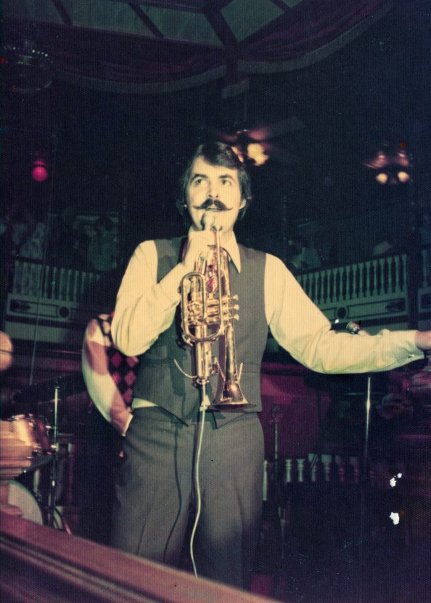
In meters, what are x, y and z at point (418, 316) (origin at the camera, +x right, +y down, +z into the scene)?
(2.26, 0.17, 5.95)

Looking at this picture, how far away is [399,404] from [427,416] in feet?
4.69

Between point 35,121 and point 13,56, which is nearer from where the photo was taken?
point 13,56

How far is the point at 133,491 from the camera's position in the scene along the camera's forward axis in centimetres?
126

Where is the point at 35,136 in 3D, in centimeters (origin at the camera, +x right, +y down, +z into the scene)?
(-149, -137, 443)

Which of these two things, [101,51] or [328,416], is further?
[328,416]

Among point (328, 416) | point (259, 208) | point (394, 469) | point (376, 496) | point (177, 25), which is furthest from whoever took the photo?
point (259, 208)

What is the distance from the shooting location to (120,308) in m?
1.37

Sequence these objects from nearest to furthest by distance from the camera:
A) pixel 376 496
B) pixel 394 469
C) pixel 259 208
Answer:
pixel 394 469 < pixel 376 496 < pixel 259 208

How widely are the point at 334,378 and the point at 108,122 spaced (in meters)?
2.75

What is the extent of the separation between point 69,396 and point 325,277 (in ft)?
12.8

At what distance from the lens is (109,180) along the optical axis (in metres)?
6.14

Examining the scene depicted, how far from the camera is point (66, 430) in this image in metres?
3.75

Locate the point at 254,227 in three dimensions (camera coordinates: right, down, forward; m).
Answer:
(0.45, -0.87, 6.20)

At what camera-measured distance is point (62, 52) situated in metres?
2.59

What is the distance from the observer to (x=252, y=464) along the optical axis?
4.21ft

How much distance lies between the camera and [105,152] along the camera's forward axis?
495 centimetres

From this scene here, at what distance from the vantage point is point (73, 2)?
7.97 feet

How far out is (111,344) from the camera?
214 cm

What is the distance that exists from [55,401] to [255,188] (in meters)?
3.28

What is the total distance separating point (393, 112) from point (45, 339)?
5921 mm

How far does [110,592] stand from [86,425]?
268 cm

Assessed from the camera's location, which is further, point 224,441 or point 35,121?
point 35,121
